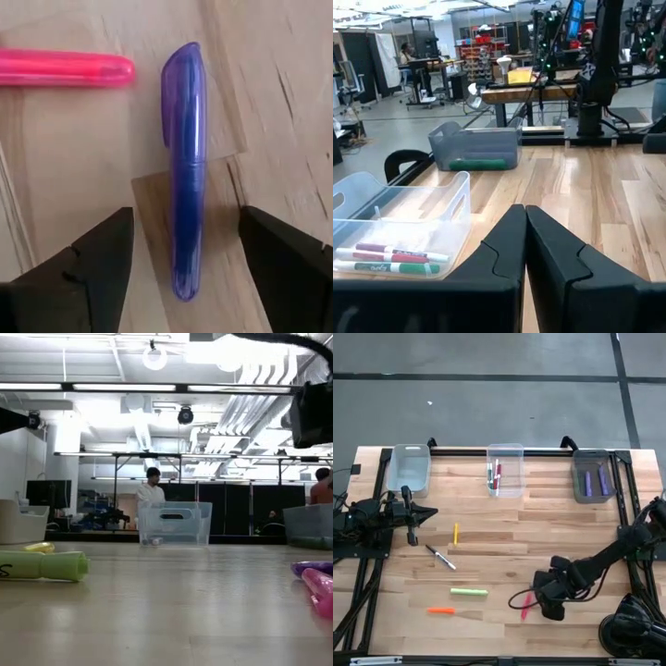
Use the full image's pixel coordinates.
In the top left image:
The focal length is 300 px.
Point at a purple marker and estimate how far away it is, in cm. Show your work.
Pixel: (184, 167)
Edge pixels: (184, 45), (184, 301)
Size in the image = 301 - 45 = 256 px
Real size ~ 8.2 cm
Depth = focal length * real size / size in the image = 300 * 8.2 / 256 = 9.6 cm
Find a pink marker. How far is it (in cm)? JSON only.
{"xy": [0, 63], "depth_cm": 9.5}
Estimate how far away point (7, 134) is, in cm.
10.6
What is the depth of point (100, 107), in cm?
10.3
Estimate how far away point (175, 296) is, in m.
0.11
